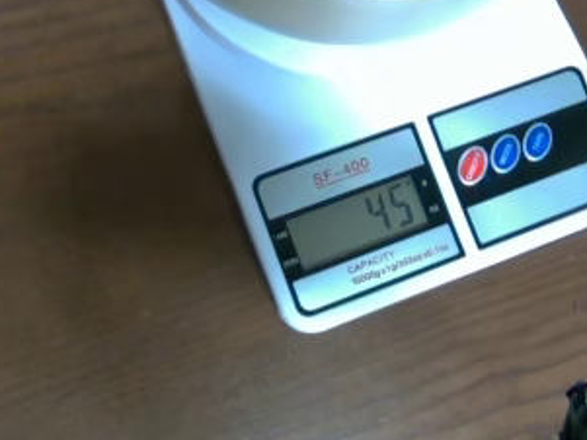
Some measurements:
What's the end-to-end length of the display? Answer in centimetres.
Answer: About 5.1 centimetres.
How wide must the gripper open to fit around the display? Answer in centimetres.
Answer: Around 1.9 centimetres across.
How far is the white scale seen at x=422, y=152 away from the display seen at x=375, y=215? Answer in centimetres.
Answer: 3.1 centimetres or so.
